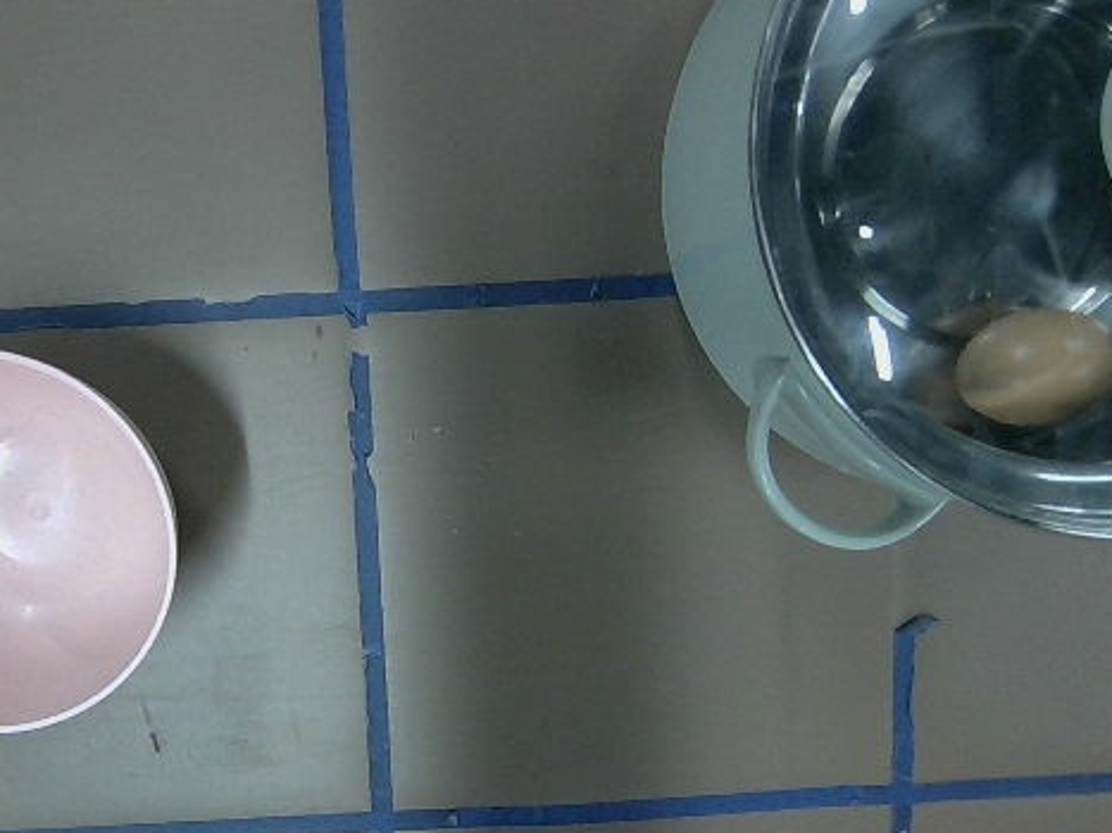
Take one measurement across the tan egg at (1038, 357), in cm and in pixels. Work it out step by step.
Physical span: about 3.8 cm
Endpoints: (1038, 310), (1038, 424)
Span in the image = 424 - 310 = 114 px
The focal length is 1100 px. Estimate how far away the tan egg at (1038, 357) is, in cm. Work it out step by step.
Distance from the camera = focal length * physical span / span in the image = 1100 * 3.8 / 114 = 36.7 cm
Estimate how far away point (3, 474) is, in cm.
47.2
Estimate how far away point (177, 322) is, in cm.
47.2
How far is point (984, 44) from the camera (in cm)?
41.2
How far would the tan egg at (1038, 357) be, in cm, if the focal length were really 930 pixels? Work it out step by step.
Distance from the camera = focal length * physical span / span in the image = 930 * 3.8 / 114 = 31.0 cm
